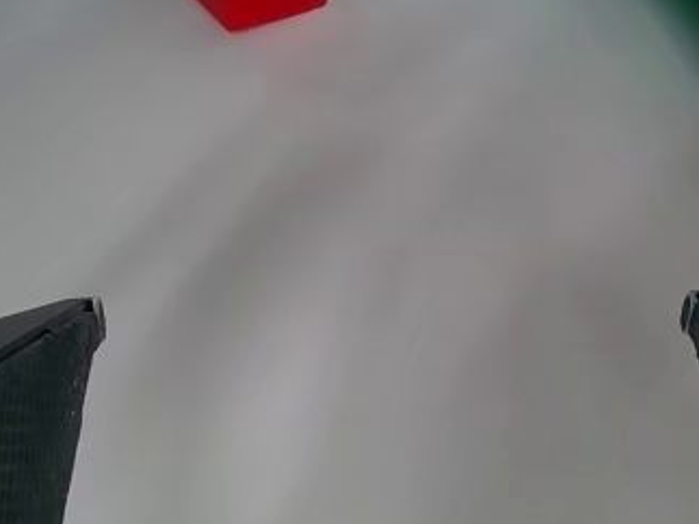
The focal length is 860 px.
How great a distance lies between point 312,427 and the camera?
15.9 centimetres

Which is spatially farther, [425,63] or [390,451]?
[425,63]

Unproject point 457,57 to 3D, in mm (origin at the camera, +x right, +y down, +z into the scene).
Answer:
(29, -54, 226)

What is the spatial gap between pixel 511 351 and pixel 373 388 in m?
0.029

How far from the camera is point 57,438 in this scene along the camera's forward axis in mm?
88

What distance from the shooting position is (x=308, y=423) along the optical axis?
15.9 cm

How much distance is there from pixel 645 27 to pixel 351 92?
0.089 meters

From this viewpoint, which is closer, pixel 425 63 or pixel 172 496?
pixel 172 496

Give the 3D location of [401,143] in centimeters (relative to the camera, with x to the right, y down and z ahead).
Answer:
(1.2, -2.8, 20.5)

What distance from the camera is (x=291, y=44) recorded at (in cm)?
22.4

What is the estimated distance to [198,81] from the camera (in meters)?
0.214

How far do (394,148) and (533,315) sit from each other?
0.054 m

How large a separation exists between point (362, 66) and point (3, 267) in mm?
102

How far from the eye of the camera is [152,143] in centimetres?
20.0

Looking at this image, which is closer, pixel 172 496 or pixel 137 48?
pixel 172 496

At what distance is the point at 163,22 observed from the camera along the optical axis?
8.88 inches

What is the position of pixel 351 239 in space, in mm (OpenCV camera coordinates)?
(0, -5, 187)

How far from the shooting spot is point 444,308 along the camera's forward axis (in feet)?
0.580

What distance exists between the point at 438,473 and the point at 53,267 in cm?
8.9

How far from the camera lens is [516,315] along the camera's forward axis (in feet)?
0.578
